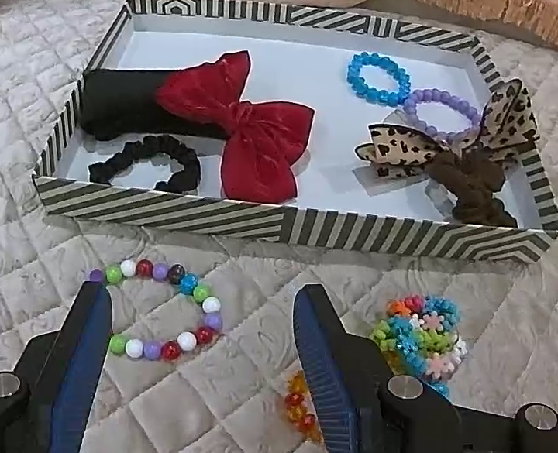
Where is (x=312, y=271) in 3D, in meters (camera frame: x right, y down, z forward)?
(0.020, 0.026, 0.279)

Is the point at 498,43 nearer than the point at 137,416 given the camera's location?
No

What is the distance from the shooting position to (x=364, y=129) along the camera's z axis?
35.5cm

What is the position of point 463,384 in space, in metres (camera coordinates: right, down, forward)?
(0.104, 0.087, 0.241)

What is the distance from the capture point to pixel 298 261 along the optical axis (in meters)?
0.281

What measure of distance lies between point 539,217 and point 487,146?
0.068 m

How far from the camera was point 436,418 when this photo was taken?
0.247 feet

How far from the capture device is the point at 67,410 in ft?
0.246

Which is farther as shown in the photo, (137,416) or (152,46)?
(152,46)

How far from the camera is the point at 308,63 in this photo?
398mm

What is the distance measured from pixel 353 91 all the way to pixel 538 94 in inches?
8.36

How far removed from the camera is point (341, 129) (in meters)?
0.351

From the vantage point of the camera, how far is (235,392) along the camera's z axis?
227 millimetres

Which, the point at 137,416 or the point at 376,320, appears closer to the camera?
the point at 137,416

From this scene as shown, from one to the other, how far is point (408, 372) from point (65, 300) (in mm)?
188

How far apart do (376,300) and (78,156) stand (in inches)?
8.51

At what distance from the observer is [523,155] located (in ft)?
1.073

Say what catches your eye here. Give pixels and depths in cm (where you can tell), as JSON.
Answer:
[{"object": "red bow", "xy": [253, 126], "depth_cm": 30.2}, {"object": "multicolour bead bracelet", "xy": [164, 311]}, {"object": "blue bracelet", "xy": [377, 75]}, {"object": "striped tray", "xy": [284, 223], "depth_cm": 26.6}, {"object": "black scrunchie", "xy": [145, 162], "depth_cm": 31.1}, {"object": "purple bracelet", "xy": [439, 107]}]
